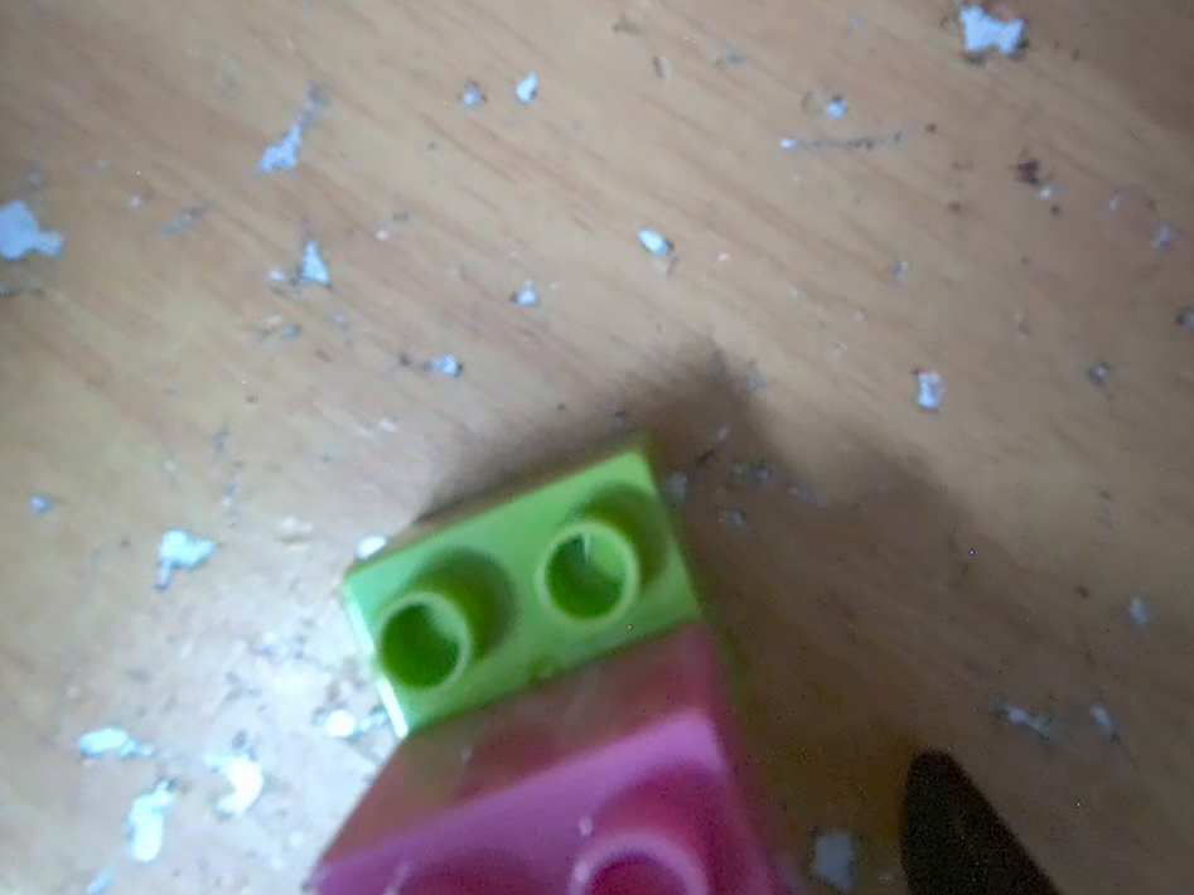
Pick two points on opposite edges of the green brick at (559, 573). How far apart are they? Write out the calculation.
Physical span ≈ 3.1 cm
Edge pixels: (365, 651), (675, 527)
Apparent span = √((675 - 365)² + (651 - 527)²) = 334 px
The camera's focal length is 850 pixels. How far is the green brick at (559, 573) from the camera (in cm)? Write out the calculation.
Distance = focal length × physical span / apparent span = 850 × 3.1 / 334 = 7.9 cm
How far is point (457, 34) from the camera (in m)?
0.101
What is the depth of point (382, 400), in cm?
10.0
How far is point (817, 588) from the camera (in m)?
0.098
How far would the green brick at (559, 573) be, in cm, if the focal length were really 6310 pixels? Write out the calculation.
Distance = focal length × physical span / apparent span = 6310 × 3.1 / 334 = 58.6 cm
